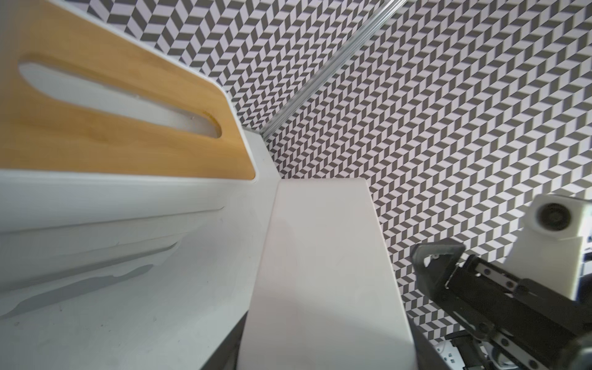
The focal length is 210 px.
Query: Of the surface at <302, 229> and the surface at <227, 243>, which has the smaller depth?
Result: the surface at <302, 229>
Query: Could you check which is nearer to the camera, the surface at <519, 332> or the surface at <162, 314>?
Result: the surface at <519, 332>
Query: quick q: the surface at <297, 63> farther from cam than the surface at <175, 162>? Answer yes or no.
Result: yes
Query: For this image, determine the depth of the surface at <65, 33>. I need it in metres.
Result: around 0.130 m
